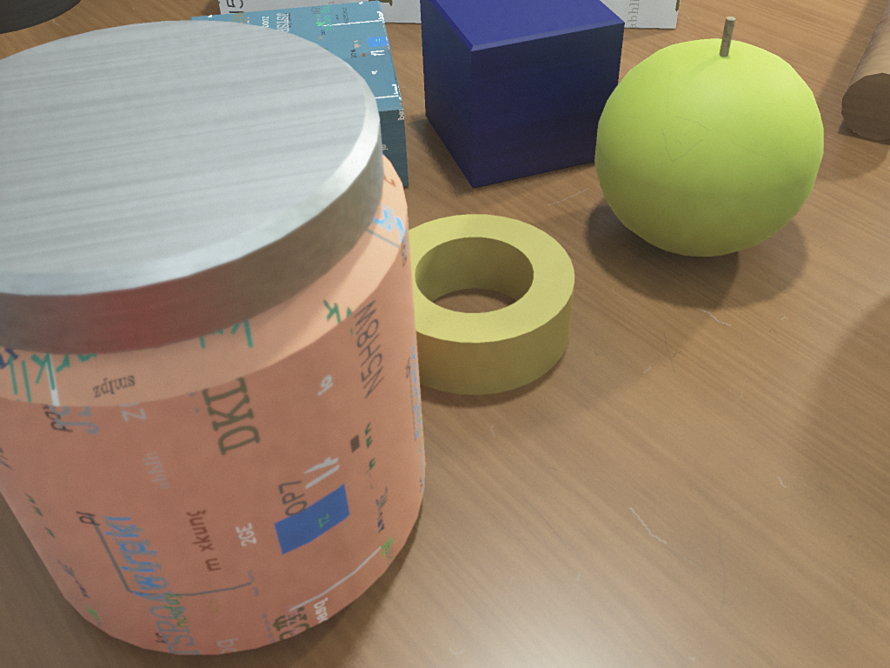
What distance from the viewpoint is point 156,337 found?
0.126 m

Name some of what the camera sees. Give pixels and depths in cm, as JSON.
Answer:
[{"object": "jar", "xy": [204, 331], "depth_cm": 12.9}]

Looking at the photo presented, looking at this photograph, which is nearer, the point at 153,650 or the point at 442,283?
the point at 153,650

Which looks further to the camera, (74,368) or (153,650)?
(153,650)

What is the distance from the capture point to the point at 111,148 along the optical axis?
0.142 meters

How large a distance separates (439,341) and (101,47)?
101 mm

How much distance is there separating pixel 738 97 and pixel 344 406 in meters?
0.144

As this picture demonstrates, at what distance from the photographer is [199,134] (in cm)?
14.4

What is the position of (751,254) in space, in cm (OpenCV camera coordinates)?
(9.3, -2.4, 27.5)

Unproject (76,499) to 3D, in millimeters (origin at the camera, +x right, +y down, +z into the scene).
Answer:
(-60, 27, 146)

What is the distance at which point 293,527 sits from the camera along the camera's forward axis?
0.160 meters

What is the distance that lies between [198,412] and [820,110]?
0.928 feet

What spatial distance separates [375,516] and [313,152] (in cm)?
7.5

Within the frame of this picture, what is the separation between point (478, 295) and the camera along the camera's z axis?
265 millimetres

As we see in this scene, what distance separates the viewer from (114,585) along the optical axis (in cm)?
16.5

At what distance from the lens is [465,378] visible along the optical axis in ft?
0.762

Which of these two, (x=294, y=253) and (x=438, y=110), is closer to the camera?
(x=294, y=253)

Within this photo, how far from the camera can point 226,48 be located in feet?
0.543
